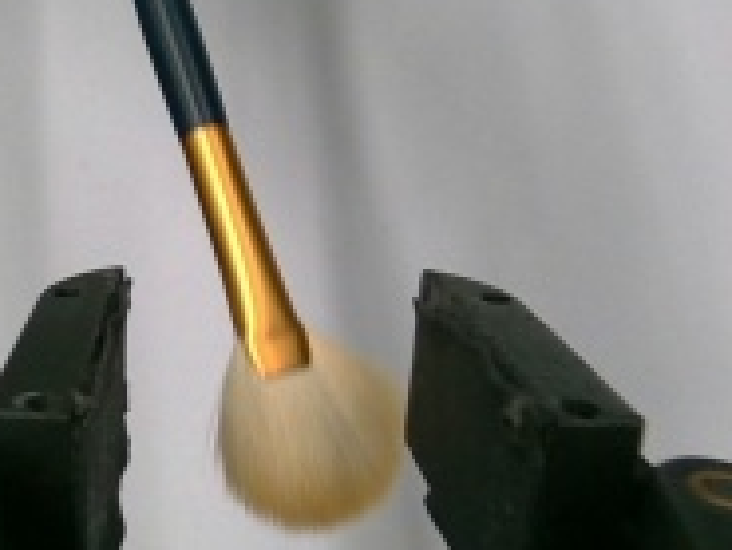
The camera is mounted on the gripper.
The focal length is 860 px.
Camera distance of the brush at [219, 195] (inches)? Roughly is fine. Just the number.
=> 5
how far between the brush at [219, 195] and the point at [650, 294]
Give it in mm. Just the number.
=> 152
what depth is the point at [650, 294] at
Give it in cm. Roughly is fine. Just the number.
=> 24
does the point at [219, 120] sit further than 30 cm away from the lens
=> no
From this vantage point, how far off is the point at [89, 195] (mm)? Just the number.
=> 222
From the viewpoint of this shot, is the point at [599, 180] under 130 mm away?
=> no
